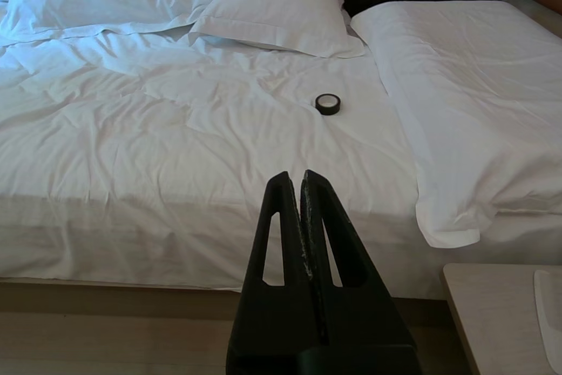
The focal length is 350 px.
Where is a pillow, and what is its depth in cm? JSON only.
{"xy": [288, 25], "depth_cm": 97.2}
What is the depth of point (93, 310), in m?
1.039
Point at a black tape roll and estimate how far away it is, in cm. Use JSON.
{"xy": [327, 103], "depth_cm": 77.8}
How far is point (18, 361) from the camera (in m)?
0.958
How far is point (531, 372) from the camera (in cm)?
44.8
